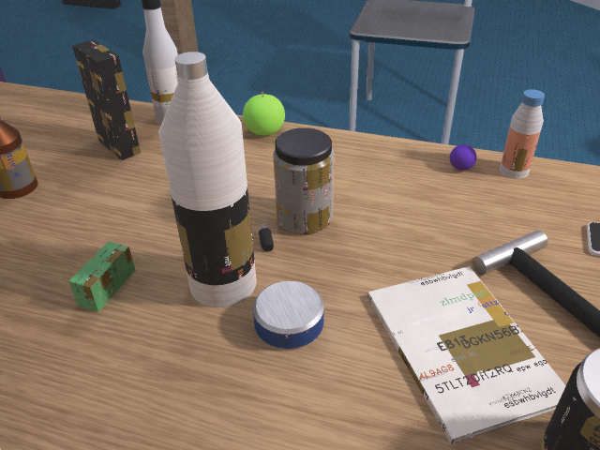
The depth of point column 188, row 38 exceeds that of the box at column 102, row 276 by 224.2 cm.
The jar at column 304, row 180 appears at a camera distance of 76.5 cm.
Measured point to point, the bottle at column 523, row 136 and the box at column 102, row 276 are 64.6 cm apart.
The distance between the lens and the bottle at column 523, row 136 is 88.1 cm.
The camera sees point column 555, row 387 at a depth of 61.2 cm.
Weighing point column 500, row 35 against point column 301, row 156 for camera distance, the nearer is point column 301, row 156.
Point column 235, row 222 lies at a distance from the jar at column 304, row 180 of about 14.9 cm.
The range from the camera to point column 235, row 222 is 65.3 cm.
